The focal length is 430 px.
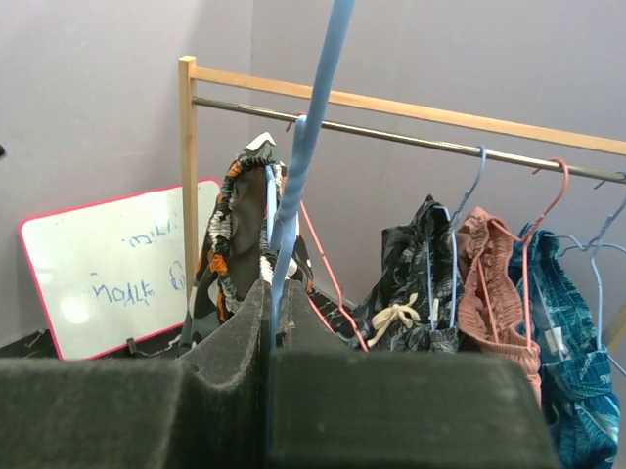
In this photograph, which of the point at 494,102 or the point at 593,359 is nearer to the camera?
the point at 593,359

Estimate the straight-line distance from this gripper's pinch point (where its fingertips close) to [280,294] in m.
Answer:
0.026

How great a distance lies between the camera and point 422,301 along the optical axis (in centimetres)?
61.7

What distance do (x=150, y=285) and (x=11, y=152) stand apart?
351 mm

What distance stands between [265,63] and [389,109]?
640 mm

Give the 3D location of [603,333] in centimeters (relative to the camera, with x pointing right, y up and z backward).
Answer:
(38.1, -13.0, -56.0)

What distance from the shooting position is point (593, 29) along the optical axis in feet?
1.965

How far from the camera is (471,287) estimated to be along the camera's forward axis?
0.613m

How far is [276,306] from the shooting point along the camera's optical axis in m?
0.115

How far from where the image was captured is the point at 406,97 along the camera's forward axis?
812mm

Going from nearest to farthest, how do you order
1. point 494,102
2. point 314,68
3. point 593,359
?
point 593,359 < point 494,102 < point 314,68

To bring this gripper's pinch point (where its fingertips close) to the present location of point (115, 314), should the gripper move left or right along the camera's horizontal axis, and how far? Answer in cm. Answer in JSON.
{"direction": "left", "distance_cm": 38.4}

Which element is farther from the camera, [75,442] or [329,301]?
[329,301]

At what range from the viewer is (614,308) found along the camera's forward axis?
0.576m

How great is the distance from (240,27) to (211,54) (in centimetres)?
9.6

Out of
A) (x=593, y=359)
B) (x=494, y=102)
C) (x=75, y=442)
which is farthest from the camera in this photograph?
(x=494, y=102)

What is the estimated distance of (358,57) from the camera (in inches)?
33.35

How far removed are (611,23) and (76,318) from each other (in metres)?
0.996

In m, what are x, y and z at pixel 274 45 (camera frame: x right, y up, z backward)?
(-0.089, 0.434, -0.971)

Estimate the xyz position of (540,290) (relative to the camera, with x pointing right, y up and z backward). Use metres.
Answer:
(0.322, -0.080, -0.605)

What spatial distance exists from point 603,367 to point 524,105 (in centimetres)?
43.0

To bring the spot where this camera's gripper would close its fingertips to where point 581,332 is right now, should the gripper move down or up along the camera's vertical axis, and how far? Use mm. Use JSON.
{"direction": "down", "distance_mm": 101}

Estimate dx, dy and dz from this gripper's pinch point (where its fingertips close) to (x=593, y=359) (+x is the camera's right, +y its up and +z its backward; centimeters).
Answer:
(29.9, -10.9, -28.9)

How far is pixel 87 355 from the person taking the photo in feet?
2.619

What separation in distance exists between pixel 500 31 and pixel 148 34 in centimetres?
64.2

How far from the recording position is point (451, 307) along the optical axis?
1.824ft

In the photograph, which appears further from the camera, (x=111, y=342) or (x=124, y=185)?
(x=124, y=185)
